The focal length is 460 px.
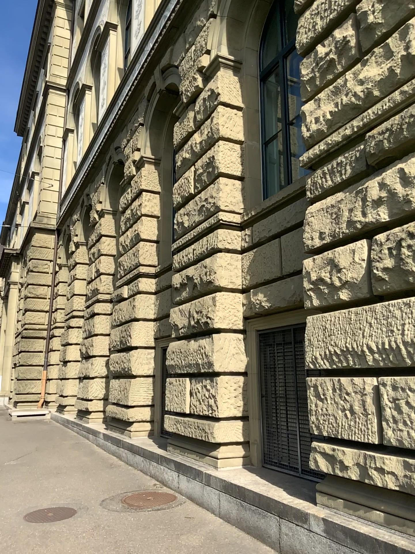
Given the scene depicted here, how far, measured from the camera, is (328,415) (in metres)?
3.60

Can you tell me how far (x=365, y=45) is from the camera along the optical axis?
3.76 m

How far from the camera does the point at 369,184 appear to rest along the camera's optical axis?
3.50m

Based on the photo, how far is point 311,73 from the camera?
431cm

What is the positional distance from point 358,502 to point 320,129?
305 cm

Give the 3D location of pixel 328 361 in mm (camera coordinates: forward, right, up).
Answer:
(3646, 964, -714)

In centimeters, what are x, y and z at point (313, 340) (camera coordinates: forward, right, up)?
(384, 89, -57)

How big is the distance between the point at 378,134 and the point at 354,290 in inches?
47.4

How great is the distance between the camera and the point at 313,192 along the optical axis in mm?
4266

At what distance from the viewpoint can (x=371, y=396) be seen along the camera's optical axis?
10.5 ft

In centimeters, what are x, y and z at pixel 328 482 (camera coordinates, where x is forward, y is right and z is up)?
(353, 93, -162)

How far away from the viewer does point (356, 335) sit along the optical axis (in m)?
3.41

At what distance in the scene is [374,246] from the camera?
11.0 feet

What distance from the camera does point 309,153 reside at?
4258mm
